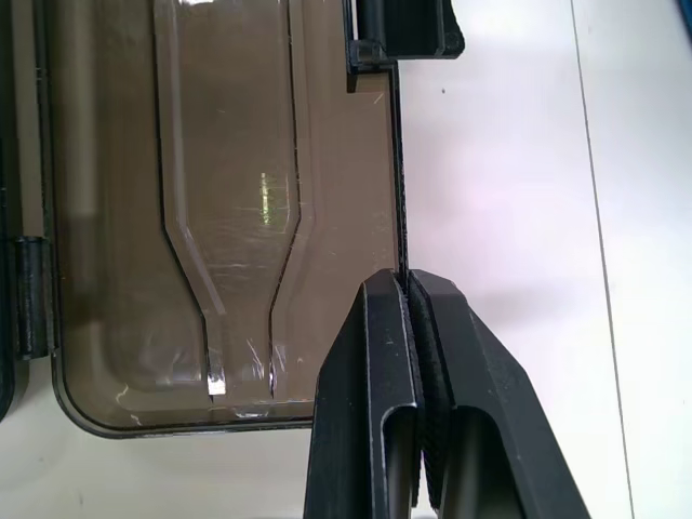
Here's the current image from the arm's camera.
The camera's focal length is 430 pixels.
camera to point (401, 41) distance pls
Use cm. Tell me briefly.
Answer: It's about 10.6 cm away.
camera distance: point (641, 478) less than point (104, 78)? (Y/N)
Answer: N
what depth is point (360, 302) at
Use cm. Tell me briefly.
Answer: It's about 8.3 cm away.
How far does the camera sit from point (84, 75)? Use cm. Tell me briefly.
Answer: Looks like 12.0 cm.
